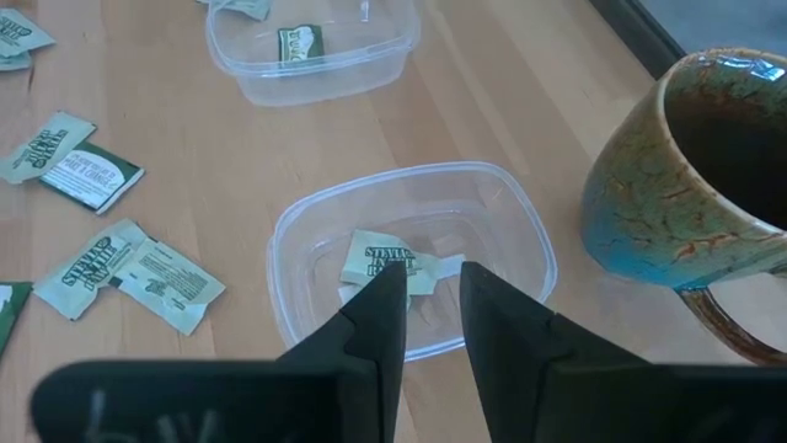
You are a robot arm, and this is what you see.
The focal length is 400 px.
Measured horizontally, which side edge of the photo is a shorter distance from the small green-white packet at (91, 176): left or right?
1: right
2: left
2
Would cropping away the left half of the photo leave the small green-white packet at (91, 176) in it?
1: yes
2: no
2
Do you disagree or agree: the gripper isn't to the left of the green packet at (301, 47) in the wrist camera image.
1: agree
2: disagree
1
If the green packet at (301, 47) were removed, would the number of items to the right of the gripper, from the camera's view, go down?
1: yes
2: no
2
